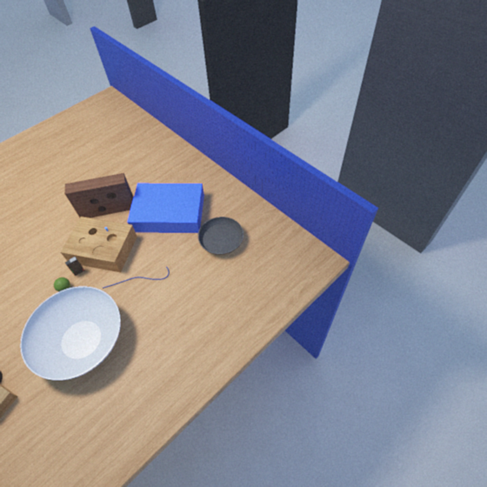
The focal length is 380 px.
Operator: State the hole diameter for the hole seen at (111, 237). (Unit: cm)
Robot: 2.8 cm
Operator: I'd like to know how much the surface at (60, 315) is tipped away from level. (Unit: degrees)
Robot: 36 degrees
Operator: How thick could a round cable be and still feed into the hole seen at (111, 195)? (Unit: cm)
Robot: 2.7 cm
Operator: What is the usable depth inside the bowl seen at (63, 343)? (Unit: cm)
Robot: 6.1 cm
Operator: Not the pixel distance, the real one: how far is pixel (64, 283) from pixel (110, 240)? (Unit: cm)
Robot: 15.9 cm
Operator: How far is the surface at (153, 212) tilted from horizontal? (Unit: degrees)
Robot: 0 degrees
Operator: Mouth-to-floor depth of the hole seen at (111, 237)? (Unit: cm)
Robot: 1.3 cm
